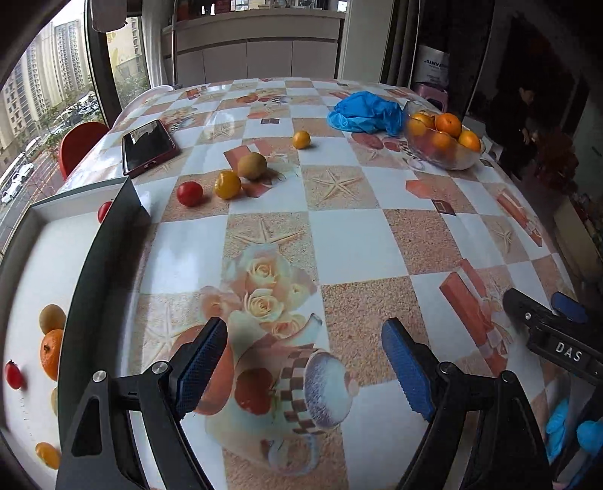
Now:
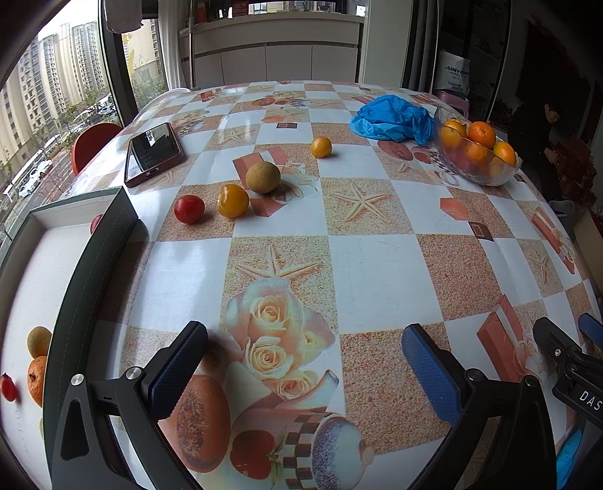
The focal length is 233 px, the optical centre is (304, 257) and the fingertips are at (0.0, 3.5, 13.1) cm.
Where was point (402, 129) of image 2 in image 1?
[374, 122]
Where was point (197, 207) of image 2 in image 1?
[197, 191]
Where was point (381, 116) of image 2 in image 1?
[355, 111]
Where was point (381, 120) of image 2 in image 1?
[355, 114]
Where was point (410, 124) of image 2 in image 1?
[382, 117]
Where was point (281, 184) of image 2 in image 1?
[267, 171]
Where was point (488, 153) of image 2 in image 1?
[452, 141]
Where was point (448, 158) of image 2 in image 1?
[415, 146]
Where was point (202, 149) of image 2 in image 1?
[194, 144]
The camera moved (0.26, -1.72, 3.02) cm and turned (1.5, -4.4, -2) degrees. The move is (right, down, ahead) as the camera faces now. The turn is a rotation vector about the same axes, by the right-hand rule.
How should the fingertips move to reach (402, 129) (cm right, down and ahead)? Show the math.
In image 1: (374, 122)
Lens distortion: too large to triangulate
Estimated depth ≈ 23.0 cm
Right of the camera ≈ 11.7 cm
Down from the camera ≈ -15.3 cm
Offset = (right, down, depth) - fingertips = (11.7, -15.3, 23.0) - (0.0, 3.5, 13.1) = (11.7, -18.8, 9.9) cm
If I closed now, would that point be between the fingertips? no
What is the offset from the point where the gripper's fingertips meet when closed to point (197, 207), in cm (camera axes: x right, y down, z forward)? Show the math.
In image 1: (197, 191)
Lens distortion: too large to triangulate
Estimated depth ≈ 14.9 cm
Right of the camera ≈ -7.5 cm
Down from the camera ≈ -3.5 cm
Offset = (right, down, depth) - fingertips = (-7.5, -3.5, 14.9) - (0.0, 3.5, 13.1) = (-7.5, -7.0, 1.8) cm
If I closed now, would that point be between the fingertips? no
